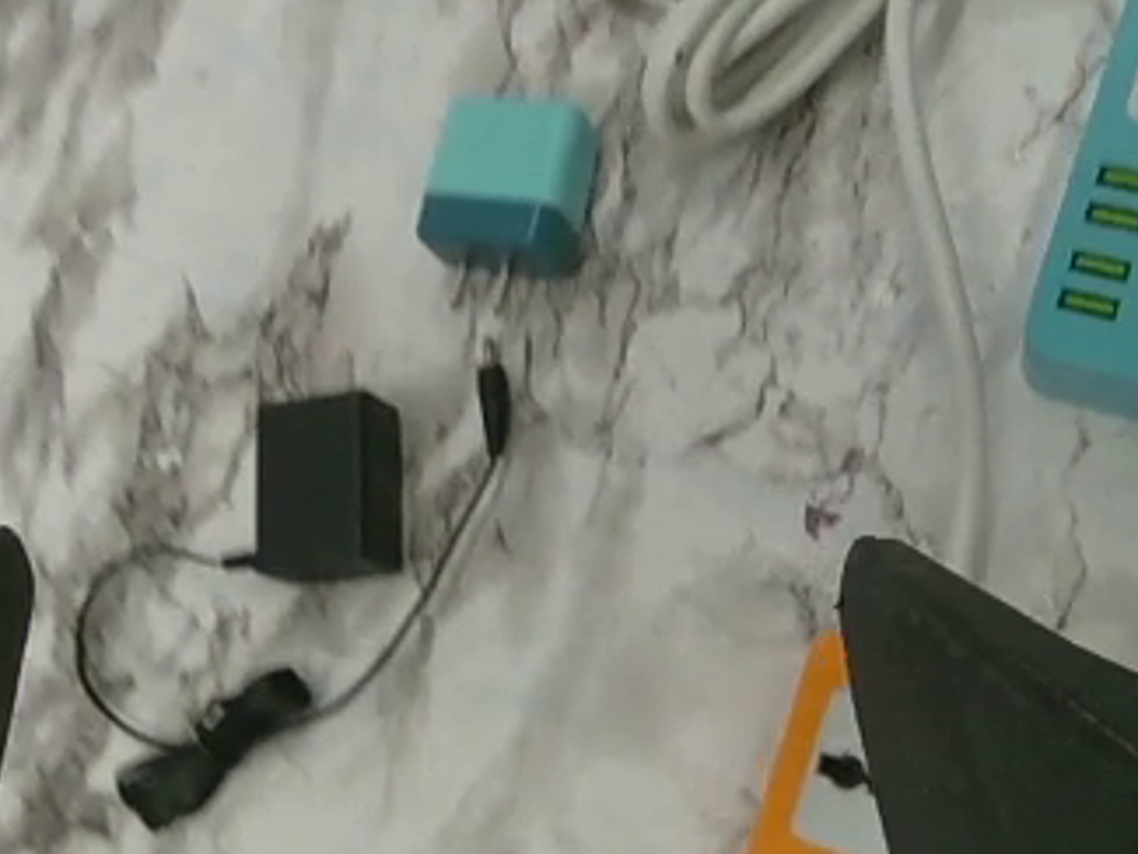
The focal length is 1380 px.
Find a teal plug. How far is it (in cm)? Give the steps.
Pixel: (509, 169)
Endpoints: (494, 265), (524, 99)
Size in the image = √((524 − 494)² + (265 − 99)²) = 169 px
True size ≈ 4.7 cm
Depth = focal length × true size / size in the image = 1380 × 4.7 / 169 = 38.4 cm
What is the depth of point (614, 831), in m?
0.345
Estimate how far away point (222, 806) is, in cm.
38.4
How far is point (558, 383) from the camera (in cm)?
38.4
